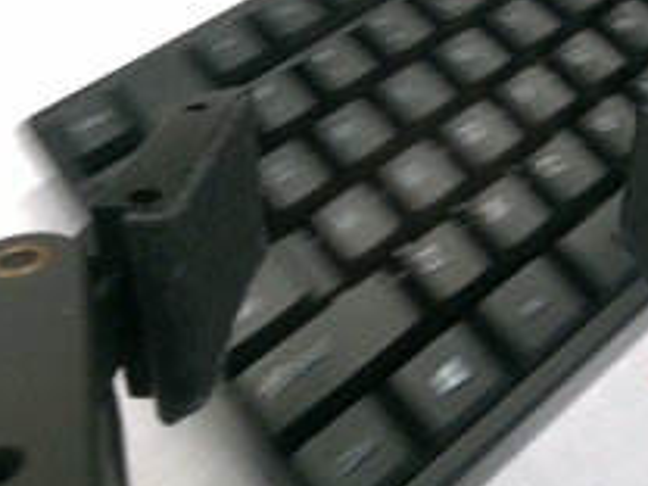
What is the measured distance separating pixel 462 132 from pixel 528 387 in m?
0.06

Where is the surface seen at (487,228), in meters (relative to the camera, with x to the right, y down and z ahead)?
(0.036, -0.003, 0.147)

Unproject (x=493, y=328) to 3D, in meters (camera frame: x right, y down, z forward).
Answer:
(0.036, 0.018, 0.139)

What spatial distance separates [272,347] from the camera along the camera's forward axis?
14.4 centimetres

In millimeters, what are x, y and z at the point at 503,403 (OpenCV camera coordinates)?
(36, 32, 135)

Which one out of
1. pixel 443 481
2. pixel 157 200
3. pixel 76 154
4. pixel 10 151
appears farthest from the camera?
pixel 10 151

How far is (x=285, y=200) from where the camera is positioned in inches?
5.99

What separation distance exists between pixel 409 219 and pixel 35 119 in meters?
0.09

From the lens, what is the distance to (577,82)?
16.3 centimetres

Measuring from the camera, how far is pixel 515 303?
14.0 centimetres

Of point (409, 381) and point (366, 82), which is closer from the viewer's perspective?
point (409, 381)

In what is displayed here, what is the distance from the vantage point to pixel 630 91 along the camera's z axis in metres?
0.16

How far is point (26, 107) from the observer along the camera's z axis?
19.5 centimetres

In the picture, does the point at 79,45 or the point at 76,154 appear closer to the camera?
the point at 76,154

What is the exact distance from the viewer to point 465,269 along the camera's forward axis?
0.14m

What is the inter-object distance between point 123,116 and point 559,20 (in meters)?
0.12

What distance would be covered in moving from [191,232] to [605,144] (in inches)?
4.38

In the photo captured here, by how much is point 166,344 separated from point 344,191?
0.266ft

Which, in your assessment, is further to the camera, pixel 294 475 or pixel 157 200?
pixel 294 475

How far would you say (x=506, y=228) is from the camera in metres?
0.15

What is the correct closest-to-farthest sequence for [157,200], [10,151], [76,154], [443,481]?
[157,200] → [443,481] → [76,154] → [10,151]

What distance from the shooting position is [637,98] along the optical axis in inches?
6.29

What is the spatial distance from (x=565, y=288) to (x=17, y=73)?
0.531 feet
